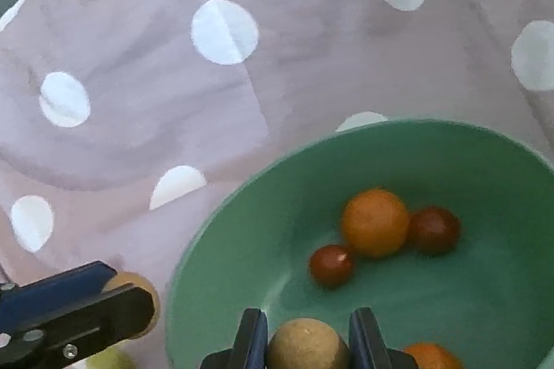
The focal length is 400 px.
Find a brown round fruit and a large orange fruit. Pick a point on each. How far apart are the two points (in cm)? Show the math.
Brown round fruit: pixel (434, 230), depth ≈ 24.3 cm
Large orange fruit: pixel (373, 227), depth ≈ 24.8 cm
Difference in the image plane ≈ 3.8 cm
Depth difference = 24.8 − 24.3 = 0.5 cm
Total distance = √(difference in the image plane² + depth difference²) = √(3.8² + 0.5²) = 3.8 cm
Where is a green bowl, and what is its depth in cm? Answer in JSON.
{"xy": [503, 300], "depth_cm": 20.2}
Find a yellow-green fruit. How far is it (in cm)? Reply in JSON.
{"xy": [308, 359], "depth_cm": 10.7}
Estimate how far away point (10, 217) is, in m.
0.400
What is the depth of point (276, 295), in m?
0.267
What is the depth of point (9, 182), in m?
0.404
